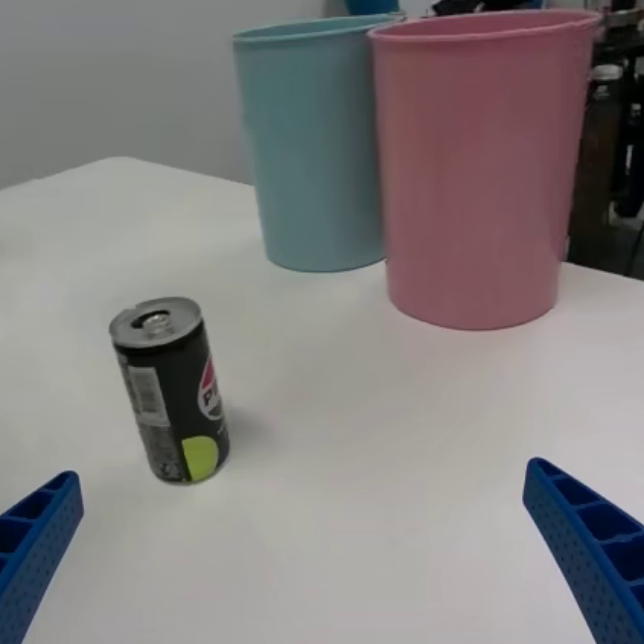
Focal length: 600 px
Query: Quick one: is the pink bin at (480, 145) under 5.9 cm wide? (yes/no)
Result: No.
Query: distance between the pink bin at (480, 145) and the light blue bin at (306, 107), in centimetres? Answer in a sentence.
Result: A string stretched from the pink bin at (480, 145) to the light blue bin at (306, 107) would measure 17.7 cm.
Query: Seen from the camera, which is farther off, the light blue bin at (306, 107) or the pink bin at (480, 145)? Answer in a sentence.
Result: Between the pink bin at (480, 145) and the light blue bin at (306, 107), the one that lies farther from the camera is the light blue bin.
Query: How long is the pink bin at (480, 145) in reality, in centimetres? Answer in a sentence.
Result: In real life, the pink bin at (480, 145) is about 26.5 cm long.
